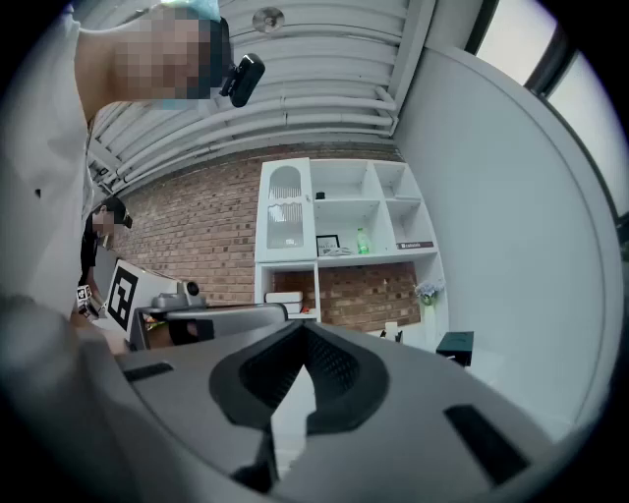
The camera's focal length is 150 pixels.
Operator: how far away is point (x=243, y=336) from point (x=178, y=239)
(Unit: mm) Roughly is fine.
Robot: About 1541 mm
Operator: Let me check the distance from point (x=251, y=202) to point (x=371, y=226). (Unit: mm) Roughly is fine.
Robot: About 952 mm
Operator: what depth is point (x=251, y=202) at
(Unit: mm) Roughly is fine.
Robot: About 1162 mm
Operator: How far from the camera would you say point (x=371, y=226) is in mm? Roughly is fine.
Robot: About 923 mm
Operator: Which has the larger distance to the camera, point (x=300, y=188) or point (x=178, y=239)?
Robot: Point (x=178, y=239)
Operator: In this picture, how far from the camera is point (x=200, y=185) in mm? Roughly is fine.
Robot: About 1262 mm
